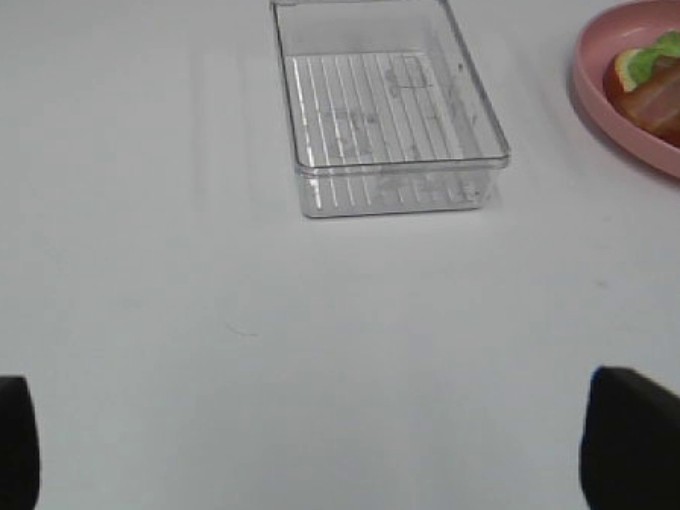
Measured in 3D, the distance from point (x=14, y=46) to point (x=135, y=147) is 16 cm.
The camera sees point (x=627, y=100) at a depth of 54 cm.
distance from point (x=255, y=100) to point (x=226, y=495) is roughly 30 cm
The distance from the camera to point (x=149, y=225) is 47 cm.
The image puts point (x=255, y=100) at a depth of 55 cm.
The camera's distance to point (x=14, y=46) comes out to 57 cm.
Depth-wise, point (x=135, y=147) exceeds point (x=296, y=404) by 11 cm.
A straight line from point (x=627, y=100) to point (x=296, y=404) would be 33 cm long.
